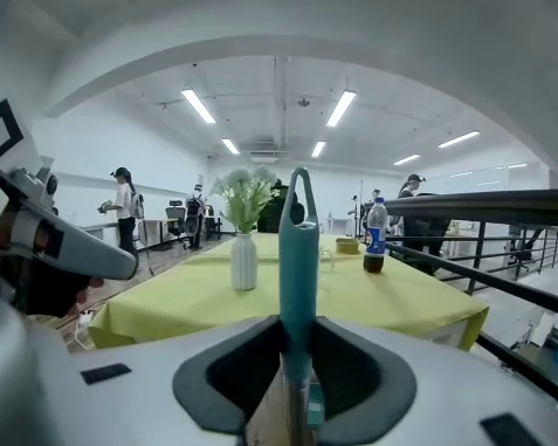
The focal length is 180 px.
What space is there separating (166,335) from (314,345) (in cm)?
29.1

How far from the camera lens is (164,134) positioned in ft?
12.587

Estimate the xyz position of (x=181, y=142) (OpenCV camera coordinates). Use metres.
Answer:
(-2.830, -2.335, 4.612)

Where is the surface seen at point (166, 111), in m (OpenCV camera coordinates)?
(-2.565, -2.505, 3.322)

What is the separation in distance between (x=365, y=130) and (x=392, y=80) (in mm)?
1859

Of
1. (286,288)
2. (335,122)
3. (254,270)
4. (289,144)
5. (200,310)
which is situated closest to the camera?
(286,288)

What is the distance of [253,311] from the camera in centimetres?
28.9

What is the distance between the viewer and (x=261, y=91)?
10.392 ft

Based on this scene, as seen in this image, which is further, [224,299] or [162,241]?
[162,241]

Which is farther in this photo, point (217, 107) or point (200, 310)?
point (217, 107)

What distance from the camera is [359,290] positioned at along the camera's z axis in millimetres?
368

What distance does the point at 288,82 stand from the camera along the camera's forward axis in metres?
2.879

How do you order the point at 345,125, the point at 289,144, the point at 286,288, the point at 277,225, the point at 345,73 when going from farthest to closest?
the point at 289,144, the point at 345,125, the point at 345,73, the point at 277,225, the point at 286,288

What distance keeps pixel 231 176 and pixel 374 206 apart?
1.369 feet

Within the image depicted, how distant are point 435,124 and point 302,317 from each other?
210.35 inches

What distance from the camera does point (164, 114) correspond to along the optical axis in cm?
337.4

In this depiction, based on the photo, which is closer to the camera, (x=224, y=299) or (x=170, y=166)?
(x=224, y=299)

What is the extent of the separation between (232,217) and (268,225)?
1.206m

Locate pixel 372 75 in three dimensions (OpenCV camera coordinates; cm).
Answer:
(155.9, -260.1, 231.4)

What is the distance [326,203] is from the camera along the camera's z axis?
18.002 feet

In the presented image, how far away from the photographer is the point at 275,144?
18.617ft

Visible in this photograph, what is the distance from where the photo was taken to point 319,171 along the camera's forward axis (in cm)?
563.9

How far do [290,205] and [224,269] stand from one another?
47.0cm
